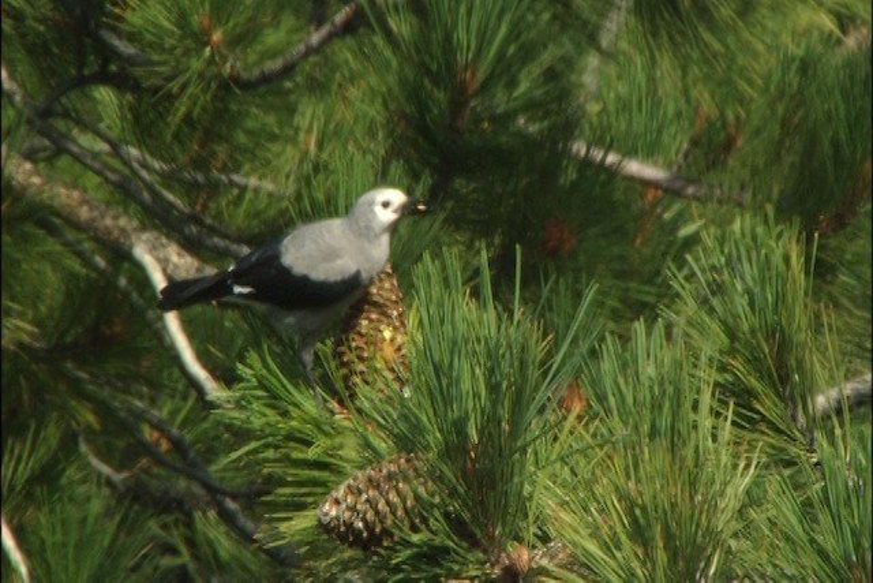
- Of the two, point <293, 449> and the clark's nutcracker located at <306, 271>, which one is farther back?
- The clark's nutcracker located at <306, 271>.
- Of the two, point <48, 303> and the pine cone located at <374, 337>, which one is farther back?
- Point <48, 303>.
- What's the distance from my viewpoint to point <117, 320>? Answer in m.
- 3.012 m.
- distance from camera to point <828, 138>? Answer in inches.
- 98.8 in.
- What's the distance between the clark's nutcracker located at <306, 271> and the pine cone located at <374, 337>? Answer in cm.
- 46.9 cm.
